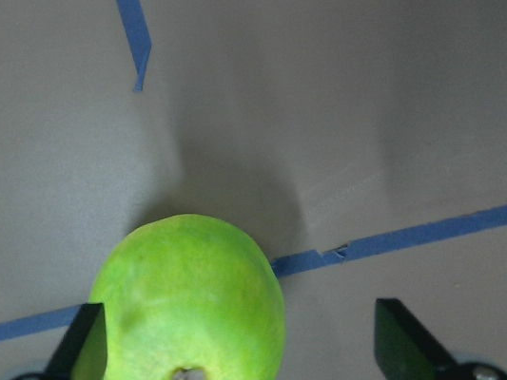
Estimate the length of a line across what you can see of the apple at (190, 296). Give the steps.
True size ≈ 7.6 cm
Endpoints: (89, 296), (282, 296)
Size in pixels = 282 - 89 = 193 px
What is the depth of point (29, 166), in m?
0.210
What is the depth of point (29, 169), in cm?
21.0
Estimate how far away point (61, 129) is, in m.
0.205
